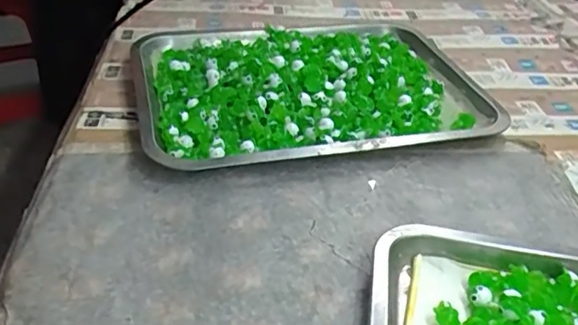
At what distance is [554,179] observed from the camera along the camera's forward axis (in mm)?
494

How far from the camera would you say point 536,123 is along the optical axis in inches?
22.51

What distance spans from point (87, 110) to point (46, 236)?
0.159 meters

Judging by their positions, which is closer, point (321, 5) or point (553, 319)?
point (553, 319)

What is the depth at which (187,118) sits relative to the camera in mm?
514

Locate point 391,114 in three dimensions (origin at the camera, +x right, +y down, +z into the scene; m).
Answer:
(0.098, -0.046, 0.535)

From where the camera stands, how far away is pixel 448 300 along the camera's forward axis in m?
0.371

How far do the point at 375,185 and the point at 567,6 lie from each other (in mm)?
560

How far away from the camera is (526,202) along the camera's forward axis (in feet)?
1.534

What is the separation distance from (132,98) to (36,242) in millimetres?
197

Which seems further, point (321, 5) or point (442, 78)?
point (321, 5)

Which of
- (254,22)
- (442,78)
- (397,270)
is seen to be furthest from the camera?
(254,22)

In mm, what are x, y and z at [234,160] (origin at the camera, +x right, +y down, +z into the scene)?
(-46, -2, 468)

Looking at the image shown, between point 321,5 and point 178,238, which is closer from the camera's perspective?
point 178,238

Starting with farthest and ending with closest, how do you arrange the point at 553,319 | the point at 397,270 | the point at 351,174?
the point at 351,174, the point at 397,270, the point at 553,319

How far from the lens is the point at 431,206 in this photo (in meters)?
0.462

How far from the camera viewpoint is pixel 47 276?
373mm

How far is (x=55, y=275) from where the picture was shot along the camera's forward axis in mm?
374

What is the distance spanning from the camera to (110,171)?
0.468 m

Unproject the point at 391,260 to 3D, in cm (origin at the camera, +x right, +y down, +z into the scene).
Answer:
(7.3, 7.0, 39.6)

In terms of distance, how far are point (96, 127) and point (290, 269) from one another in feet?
0.815

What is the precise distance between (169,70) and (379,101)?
0.705 feet

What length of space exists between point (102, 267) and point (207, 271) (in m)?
0.072
